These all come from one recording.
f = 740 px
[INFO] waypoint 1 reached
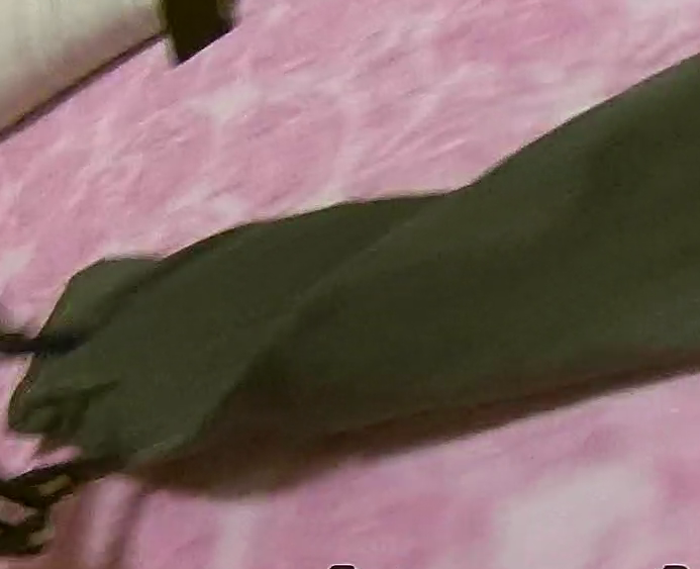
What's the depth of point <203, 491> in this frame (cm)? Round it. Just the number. 34
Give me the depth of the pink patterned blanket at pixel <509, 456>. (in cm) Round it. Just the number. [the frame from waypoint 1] 26
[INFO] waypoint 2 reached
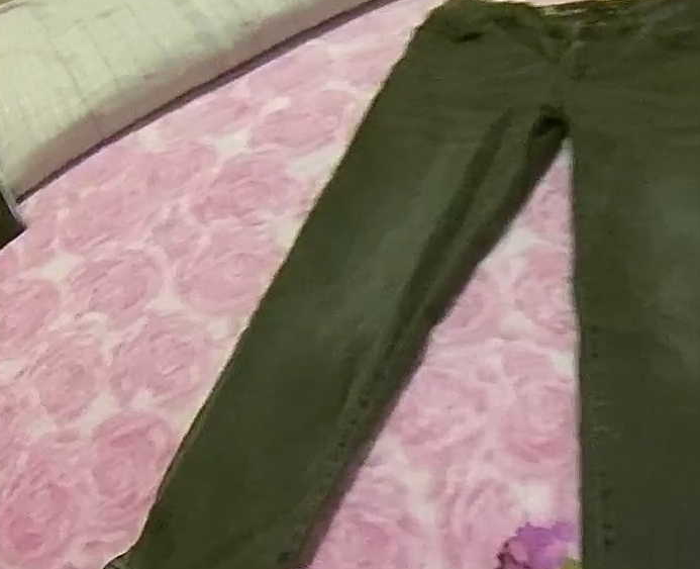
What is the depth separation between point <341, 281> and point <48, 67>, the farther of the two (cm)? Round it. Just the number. 36
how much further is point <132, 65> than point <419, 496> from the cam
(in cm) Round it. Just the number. 50
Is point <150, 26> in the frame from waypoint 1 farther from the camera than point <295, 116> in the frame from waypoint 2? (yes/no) no
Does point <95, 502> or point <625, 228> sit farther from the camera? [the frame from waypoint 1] point <95, 502>
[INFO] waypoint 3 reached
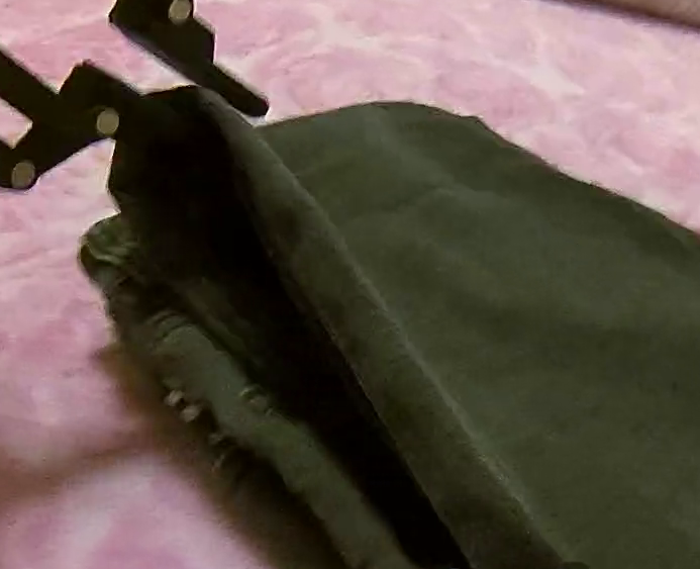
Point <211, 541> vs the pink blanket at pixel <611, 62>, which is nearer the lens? point <211, 541>
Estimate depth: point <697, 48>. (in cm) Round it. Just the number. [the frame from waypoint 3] 75
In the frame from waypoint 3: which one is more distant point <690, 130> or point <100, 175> point <690, 130>
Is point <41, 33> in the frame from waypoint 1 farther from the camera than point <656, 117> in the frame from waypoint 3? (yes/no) yes
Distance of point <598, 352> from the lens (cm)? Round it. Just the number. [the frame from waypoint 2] 61
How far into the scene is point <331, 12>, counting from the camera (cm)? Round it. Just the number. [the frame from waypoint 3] 64
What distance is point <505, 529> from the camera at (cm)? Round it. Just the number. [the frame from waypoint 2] 53
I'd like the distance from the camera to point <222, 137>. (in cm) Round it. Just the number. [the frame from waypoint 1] 53
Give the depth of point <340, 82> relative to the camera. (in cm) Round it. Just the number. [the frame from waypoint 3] 51
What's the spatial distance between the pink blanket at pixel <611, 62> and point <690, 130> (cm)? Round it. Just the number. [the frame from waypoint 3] 13
